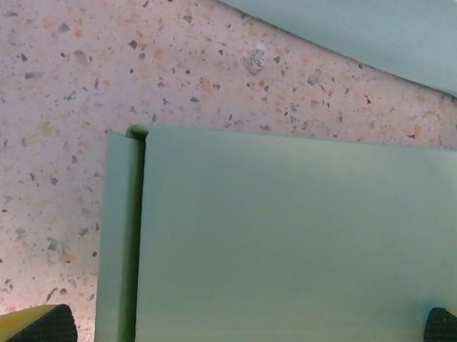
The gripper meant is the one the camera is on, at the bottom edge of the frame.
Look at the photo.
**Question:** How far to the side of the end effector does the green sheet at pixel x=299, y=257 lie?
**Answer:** 1.2cm right

